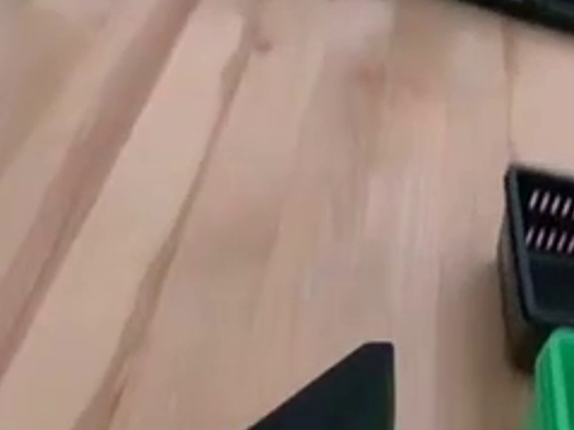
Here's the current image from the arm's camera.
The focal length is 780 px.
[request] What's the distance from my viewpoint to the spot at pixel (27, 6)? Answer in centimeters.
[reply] About 53.9 centimeters.
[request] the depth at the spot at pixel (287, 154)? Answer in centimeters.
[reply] Close to 47.9 centimeters.
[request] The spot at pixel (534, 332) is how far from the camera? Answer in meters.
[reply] Roughly 0.352 meters.
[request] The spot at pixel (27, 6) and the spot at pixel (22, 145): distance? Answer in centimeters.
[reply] Looks like 13.5 centimeters.
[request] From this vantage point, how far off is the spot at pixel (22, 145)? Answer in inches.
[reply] 17.6 inches.
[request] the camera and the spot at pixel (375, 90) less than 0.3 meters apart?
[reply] No.
